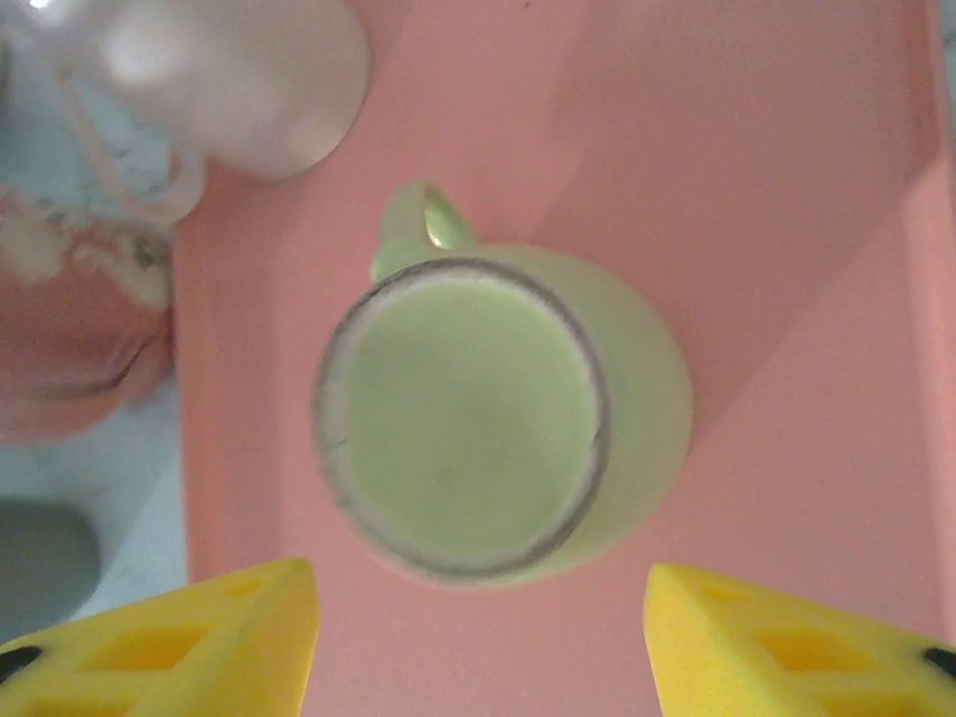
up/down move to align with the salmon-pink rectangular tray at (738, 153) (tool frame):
up by 5.5 centimetres
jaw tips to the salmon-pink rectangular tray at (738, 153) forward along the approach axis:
12.4 centimetres
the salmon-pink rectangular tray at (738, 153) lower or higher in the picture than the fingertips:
higher
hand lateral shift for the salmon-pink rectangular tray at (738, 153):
right by 7.9 centimetres
